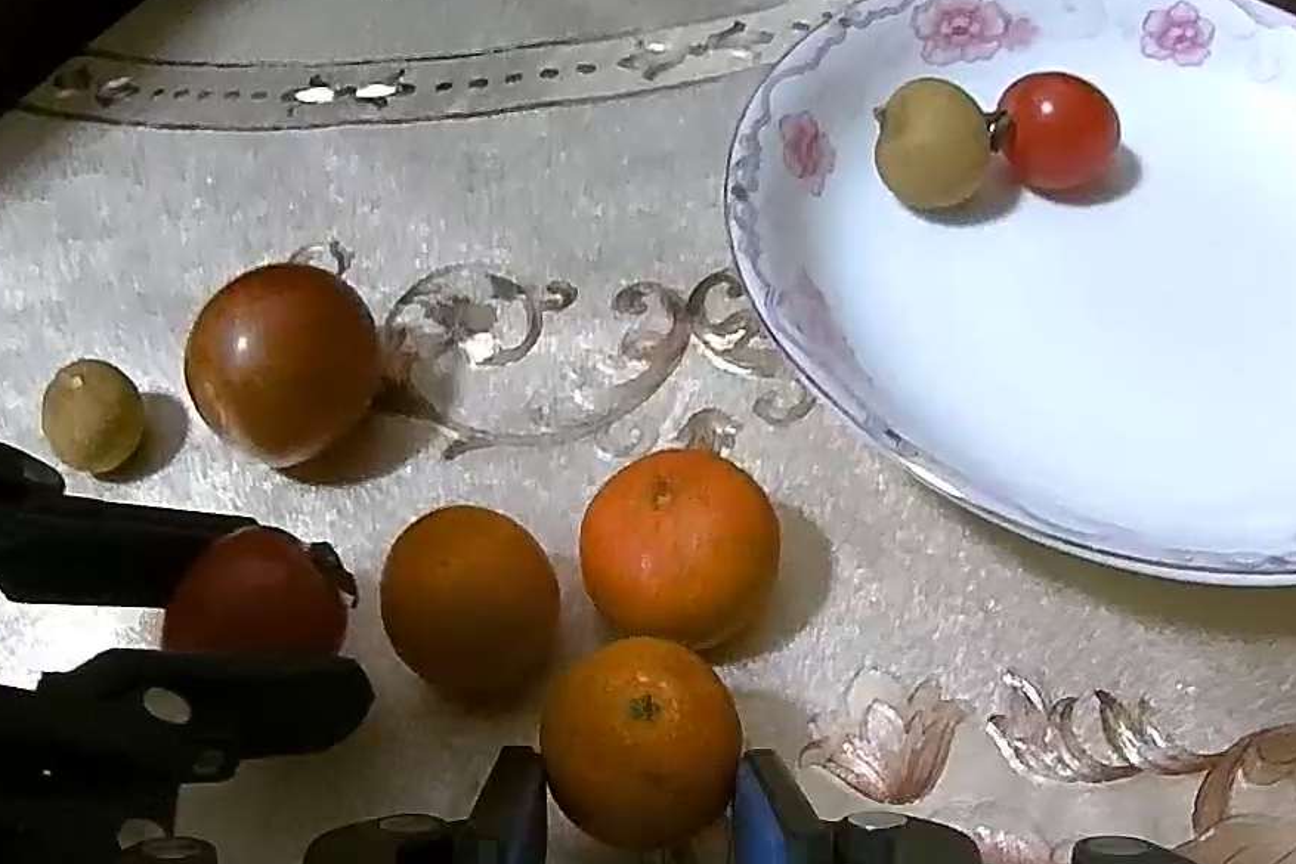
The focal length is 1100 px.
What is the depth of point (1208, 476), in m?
0.193
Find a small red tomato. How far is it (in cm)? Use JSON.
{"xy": [1064, 126], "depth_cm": 22.1}
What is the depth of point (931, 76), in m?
0.226
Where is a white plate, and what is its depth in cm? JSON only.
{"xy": [1277, 359], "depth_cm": 20.5}
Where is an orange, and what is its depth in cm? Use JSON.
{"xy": [637, 725], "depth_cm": 13.6}
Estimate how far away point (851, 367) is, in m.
0.201
